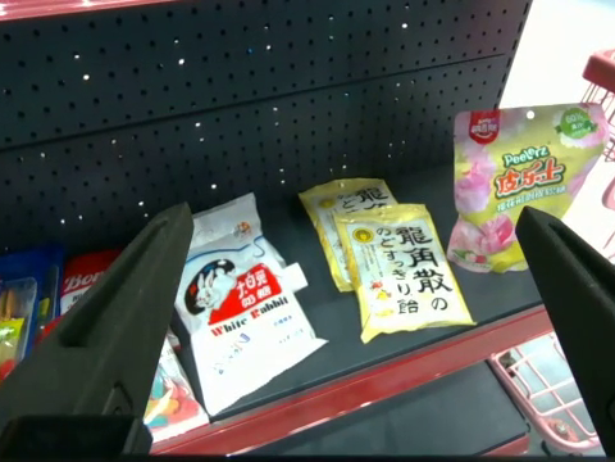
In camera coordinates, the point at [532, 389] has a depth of 895 millimeters.
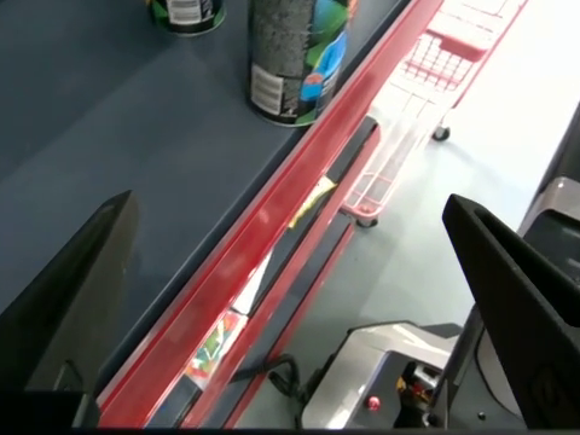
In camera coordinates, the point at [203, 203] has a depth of 259 millimeters.
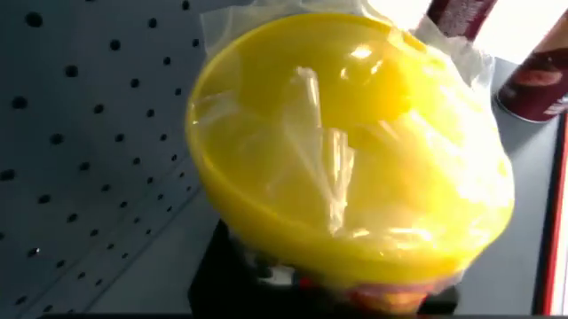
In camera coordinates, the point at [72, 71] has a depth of 139 millimeters.
